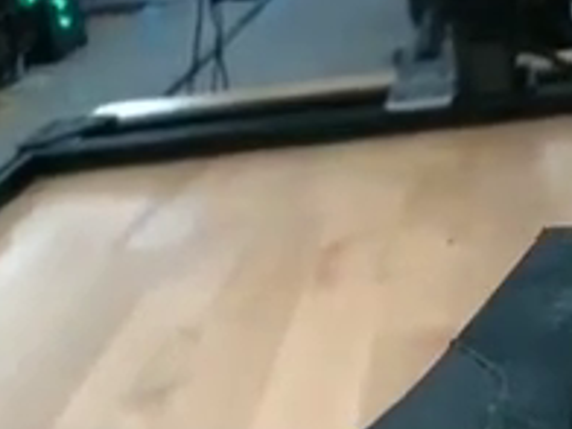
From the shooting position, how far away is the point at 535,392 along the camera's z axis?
0.07 meters

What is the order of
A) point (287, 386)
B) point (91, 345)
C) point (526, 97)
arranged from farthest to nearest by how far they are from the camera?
point (526, 97)
point (91, 345)
point (287, 386)

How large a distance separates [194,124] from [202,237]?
0.21 metres

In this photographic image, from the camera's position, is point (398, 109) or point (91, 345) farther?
point (398, 109)

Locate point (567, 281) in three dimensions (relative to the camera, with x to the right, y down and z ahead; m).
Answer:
(0.027, 0.007, 0.088)

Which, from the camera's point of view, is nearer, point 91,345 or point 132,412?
point 132,412

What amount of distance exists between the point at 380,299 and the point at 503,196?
131 mm

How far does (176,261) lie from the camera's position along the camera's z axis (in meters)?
0.61

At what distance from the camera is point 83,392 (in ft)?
1.63

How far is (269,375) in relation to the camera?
47.0 cm

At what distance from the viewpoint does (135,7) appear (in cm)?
566.4

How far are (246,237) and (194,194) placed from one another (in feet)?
0.35

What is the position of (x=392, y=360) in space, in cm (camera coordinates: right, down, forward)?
(5.2, 6.9, 45.7)

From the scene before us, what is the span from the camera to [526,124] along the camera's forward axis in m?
0.70

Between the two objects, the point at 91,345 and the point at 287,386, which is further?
the point at 91,345

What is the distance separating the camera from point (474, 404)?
0.07 meters

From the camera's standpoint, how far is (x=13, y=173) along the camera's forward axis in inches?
30.91

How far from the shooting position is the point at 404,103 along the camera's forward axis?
2.430 feet

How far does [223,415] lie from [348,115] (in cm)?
35.5

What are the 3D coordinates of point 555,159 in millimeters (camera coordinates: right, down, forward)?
(185, -37, 631)

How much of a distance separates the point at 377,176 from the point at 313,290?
15.8 cm

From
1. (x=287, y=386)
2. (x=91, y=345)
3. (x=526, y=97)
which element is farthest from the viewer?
(x=526, y=97)
